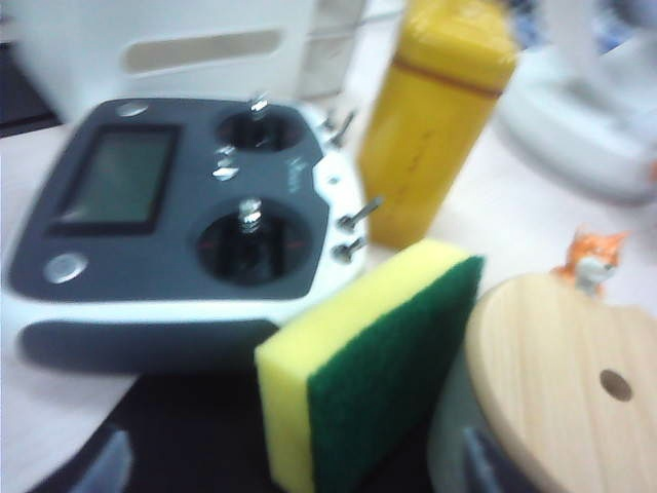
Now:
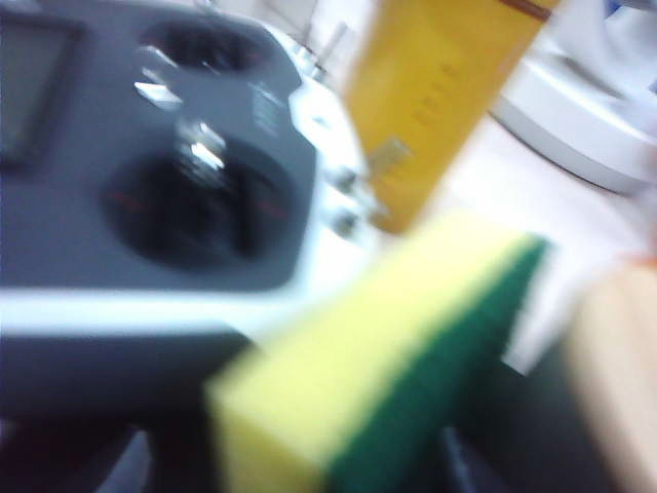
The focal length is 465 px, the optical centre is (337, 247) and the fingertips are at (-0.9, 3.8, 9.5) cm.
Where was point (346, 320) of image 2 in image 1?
[328, 311]
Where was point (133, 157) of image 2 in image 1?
[210, 218]
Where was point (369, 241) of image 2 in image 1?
[359, 262]
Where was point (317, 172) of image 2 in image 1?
[328, 220]
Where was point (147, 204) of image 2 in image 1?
[218, 245]
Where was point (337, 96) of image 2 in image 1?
[350, 160]
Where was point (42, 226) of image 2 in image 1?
[158, 263]
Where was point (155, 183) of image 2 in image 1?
[223, 230]
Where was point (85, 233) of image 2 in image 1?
[182, 266]
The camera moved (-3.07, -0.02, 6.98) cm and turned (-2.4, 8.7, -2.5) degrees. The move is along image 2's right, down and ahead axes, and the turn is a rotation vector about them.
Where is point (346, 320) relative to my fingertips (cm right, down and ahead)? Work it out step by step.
Match in image 1: (328, 311)
Lens distortion: small
With the camera's turn undone = (328, 311) rotated by (2.4, -8.7, 2.5) degrees = (254, 290)
Disparity in x = 254 − 346 = -92 px
Pixels from centre = 254 − 337 = -83 px
Depth = (focal length × move right − pixels from centre × move ahead) / disparity = (465 × (-3.07) − (-83) × 6.98) / (-92) = (-1427.55 − (-579.34)) / (-92) = -848.21 / (-92) = 9.2 cm
Right of the camera = (x − centre x) × depth / focal length = (346 − 337) × 9.2 / 465 = 0.2 cm
Down from the camera = (y − centre y) × depth / focal length = (320 − 247) × 9.2 / 465 = 1.4 cm
Offset = (right, down, depth) − fingertips = (0.2, 1.4, 9.2) − (-0.9, 3.8, 9.5) = (1.1, -2.4, -0.3) cm
Between the fingers? no
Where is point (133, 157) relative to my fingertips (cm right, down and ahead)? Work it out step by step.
Match in image 1: (210, 218)
Lens distortion: small
With the camera's turn undone = (210, 218) rotated by (2.4, -8.7, 2.5) degrees = (131, 189)
Disparity in y = 189 − 157 = 32 px
Pixels from centre = 189 − 247 = -58 px
Depth = (focal length × move down − pixels from centre × move ahead) / disparity = (465 × (-0.02) − (-58) × 6.98) / 32 = (-9.3 − (-404.84)) / 32 = 395.54 / 32 = 12.4 cm
Right of the camera = (x − centre x) × depth / focal length = (133 − 337) × 12.4 / 465 = -5.4 cm
Down from the camera = (y − centre y) × depth / focal length = (157 − 247) × 12.4 / 465 = -2.4 cm
Offset = (right, down, depth) − fingertips = (-5.4, -2.4, 12.4) − (-0.9, 3.8, 9.5) = (-4.5, -6.2, 2.9) cm
Between the fingers? no
